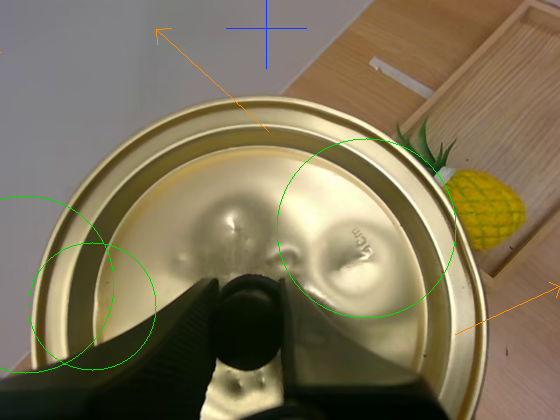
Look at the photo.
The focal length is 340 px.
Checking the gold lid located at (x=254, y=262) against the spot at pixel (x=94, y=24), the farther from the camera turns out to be the spot at pixel (x=94, y=24).
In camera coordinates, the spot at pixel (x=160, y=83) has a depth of 11.7 in.
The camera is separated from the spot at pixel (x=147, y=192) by 5.7 in.
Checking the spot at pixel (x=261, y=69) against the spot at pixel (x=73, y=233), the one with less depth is the spot at pixel (x=73, y=233).
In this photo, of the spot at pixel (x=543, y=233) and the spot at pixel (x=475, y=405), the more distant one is the spot at pixel (x=543, y=233).
